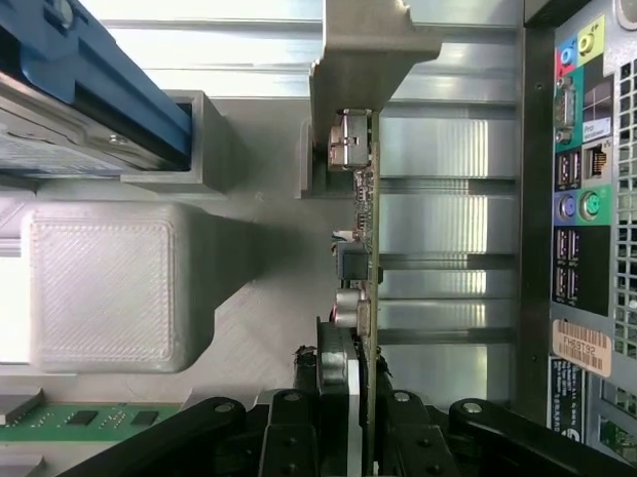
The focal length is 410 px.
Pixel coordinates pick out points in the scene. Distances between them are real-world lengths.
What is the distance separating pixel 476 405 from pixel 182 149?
0.13 metres

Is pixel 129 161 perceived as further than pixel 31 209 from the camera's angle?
Yes

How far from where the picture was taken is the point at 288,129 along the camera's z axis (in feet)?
0.67

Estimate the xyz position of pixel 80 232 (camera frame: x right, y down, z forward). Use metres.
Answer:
(-0.038, -0.001, 0.064)

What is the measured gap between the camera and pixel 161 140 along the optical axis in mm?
139

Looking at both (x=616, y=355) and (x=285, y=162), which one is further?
(x=285, y=162)

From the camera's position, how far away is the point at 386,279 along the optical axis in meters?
0.21

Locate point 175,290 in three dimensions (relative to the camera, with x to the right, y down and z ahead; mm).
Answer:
(-23, 8, 64)

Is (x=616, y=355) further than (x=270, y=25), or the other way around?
(x=270, y=25)

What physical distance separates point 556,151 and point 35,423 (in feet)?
0.91

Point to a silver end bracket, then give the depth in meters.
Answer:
(367,45), 0.081 meters

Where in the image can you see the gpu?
(365,230)

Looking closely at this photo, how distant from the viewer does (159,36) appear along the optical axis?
208 mm

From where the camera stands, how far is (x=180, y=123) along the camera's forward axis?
155mm

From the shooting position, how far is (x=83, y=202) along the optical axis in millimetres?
65

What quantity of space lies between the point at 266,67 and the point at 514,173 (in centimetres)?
13.9

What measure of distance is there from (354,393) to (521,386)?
13.1 centimetres

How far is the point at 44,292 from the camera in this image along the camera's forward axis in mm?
63

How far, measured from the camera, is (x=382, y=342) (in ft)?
0.70
